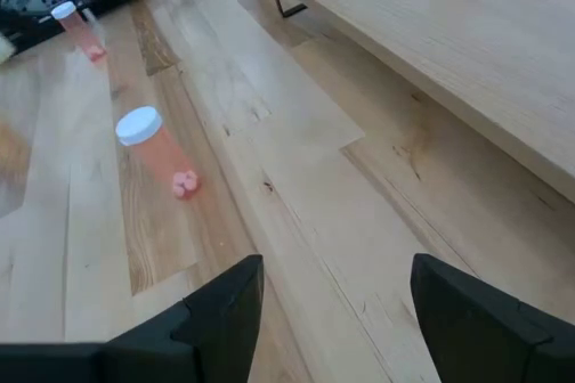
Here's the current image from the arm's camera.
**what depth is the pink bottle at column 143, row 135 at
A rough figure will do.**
9 inches.

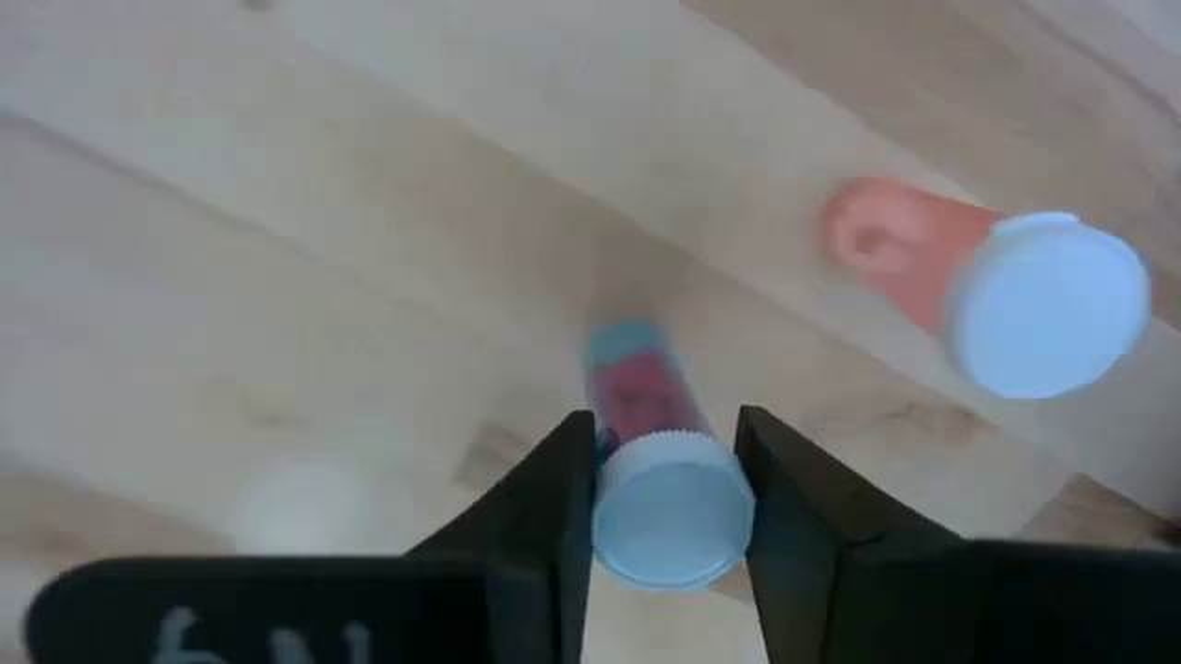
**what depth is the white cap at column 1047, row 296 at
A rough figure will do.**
3 inches.

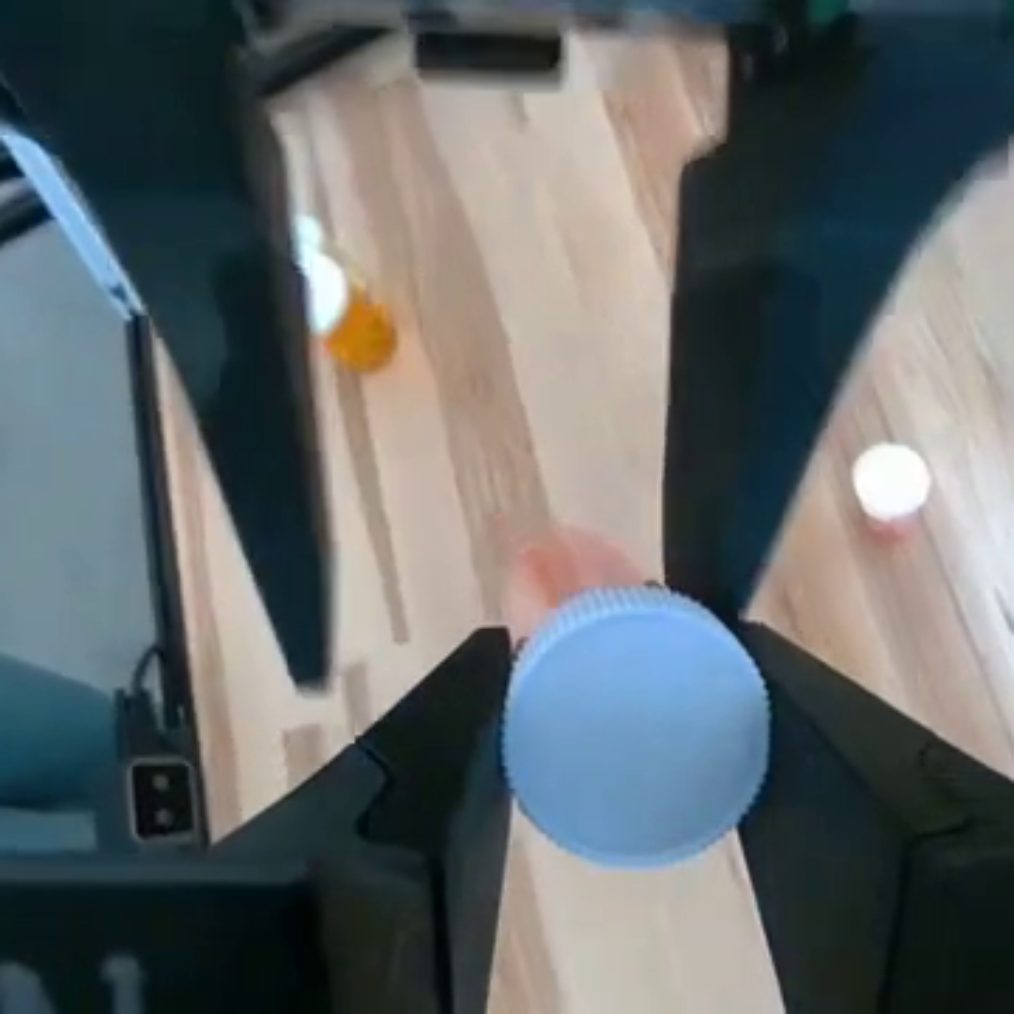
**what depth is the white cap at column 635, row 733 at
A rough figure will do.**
3 inches.

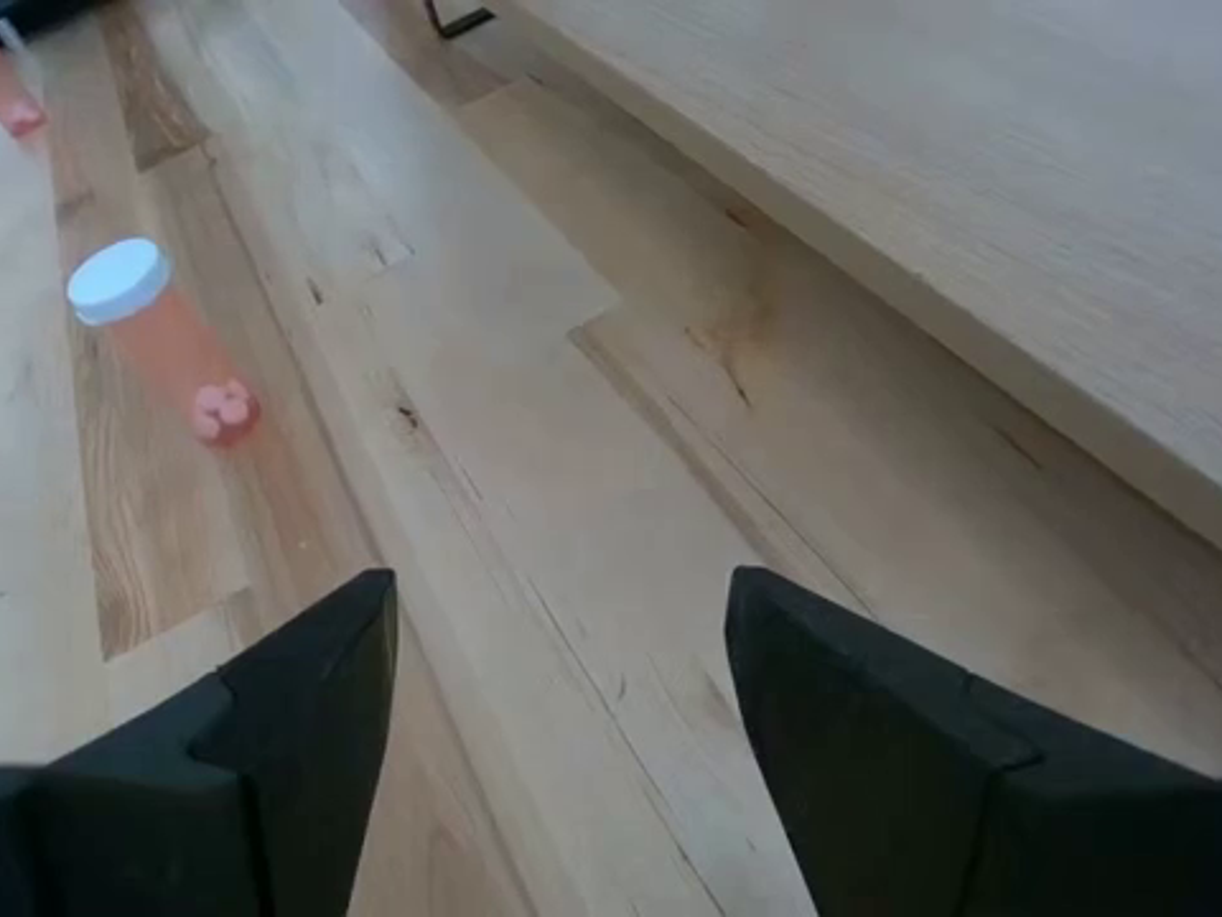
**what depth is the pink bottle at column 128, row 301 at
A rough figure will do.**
8 inches.

